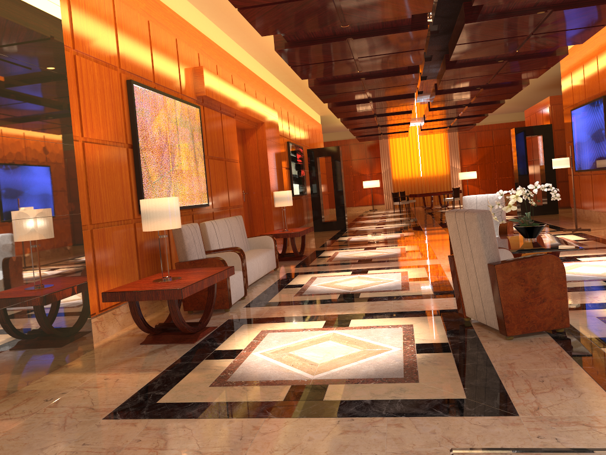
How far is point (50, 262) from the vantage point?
4.12 m

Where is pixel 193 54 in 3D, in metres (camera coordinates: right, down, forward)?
(-1.60, -2.23, 7.68)

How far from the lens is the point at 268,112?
1140cm

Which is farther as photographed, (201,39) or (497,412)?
(201,39)

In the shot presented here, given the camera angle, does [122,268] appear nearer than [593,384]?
No

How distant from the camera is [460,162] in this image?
26.1 m

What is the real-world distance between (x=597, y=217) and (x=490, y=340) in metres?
9.07

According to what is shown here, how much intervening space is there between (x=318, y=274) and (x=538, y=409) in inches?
200

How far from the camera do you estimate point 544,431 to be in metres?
2.44

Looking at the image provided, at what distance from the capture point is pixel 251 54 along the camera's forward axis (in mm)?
10991

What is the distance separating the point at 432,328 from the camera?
432cm

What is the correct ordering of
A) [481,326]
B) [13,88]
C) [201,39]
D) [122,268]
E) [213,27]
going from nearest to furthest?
[13,88], [481,326], [122,268], [201,39], [213,27]

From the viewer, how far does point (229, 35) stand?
955 centimetres

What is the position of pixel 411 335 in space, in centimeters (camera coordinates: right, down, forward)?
(86, 103, 419)

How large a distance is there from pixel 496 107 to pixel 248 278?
39.4 feet

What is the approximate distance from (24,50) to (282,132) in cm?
947

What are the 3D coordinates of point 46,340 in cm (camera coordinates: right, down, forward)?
(-196, 102, 400)

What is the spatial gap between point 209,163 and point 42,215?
398 cm

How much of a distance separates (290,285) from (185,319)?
1839mm

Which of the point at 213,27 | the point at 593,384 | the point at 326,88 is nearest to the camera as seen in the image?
the point at 593,384

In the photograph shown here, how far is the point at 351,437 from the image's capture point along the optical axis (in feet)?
8.38

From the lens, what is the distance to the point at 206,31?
8468 millimetres

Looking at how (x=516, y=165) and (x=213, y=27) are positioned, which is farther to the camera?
(x=516, y=165)
